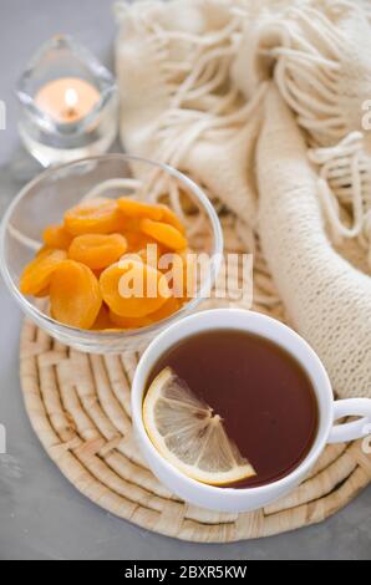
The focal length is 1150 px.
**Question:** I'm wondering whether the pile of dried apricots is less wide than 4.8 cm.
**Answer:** no

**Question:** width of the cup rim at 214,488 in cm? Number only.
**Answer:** 9.3

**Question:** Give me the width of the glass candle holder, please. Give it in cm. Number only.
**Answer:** 5.8

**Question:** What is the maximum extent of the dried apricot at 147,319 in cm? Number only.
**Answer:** 3.5

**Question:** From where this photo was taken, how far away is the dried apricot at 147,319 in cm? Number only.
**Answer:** 58.5

